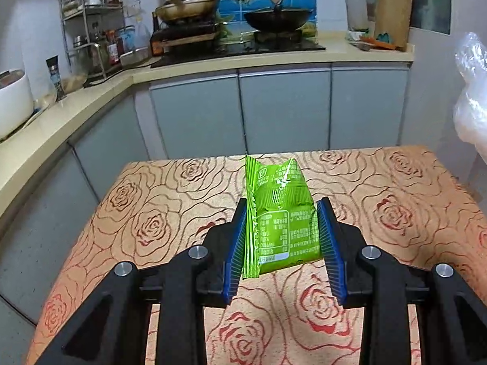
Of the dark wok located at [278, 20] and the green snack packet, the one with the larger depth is the dark wok.
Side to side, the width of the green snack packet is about 3 cm.
